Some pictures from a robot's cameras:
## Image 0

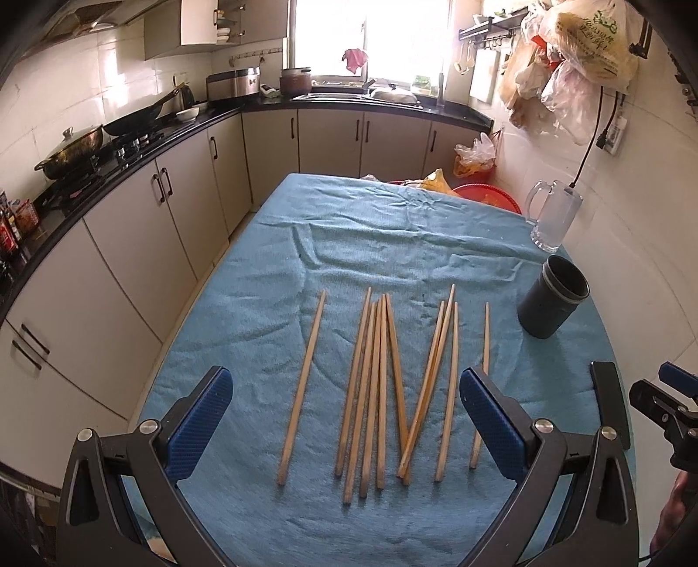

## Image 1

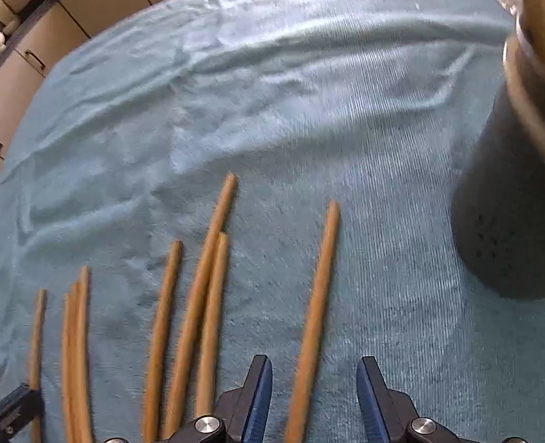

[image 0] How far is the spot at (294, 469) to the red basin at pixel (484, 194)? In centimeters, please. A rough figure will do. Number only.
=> 106
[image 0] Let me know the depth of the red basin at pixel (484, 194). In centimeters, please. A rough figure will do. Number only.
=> 90
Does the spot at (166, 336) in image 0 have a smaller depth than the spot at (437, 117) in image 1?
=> No
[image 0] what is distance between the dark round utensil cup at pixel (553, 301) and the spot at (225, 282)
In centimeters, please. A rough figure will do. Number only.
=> 45
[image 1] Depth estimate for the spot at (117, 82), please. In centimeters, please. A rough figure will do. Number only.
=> 26
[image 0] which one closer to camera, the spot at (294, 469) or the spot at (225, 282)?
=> spot at (294, 469)
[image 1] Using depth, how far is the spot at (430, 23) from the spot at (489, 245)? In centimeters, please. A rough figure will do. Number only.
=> 19
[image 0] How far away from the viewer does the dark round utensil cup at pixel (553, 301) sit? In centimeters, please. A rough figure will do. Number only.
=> 27
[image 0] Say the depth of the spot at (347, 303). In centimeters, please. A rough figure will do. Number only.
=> 34
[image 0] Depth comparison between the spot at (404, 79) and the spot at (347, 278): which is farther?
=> spot at (404, 79)
